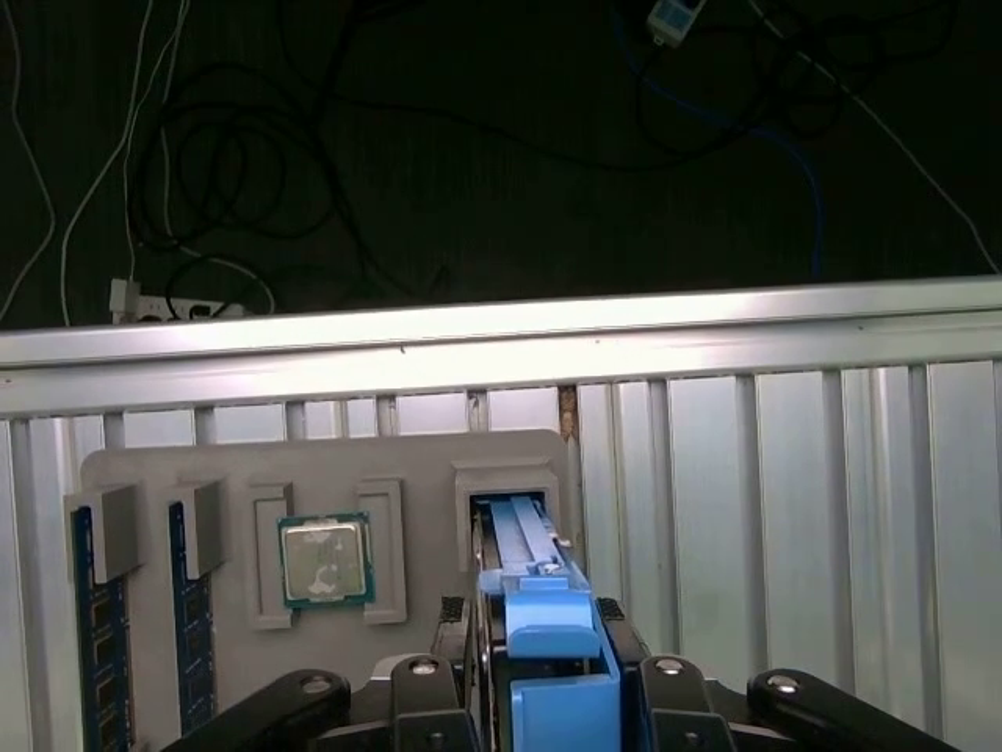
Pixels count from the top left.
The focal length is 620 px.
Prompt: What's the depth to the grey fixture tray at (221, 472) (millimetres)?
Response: 260 millimetres.

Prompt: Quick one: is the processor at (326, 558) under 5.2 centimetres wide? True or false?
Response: True.

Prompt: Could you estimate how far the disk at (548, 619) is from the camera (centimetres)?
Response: 11.7 centimetres.

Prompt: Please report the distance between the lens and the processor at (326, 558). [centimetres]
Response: 25.0 centimetres.

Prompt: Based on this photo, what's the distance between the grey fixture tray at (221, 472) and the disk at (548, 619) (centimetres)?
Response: 19.2 centimetres.

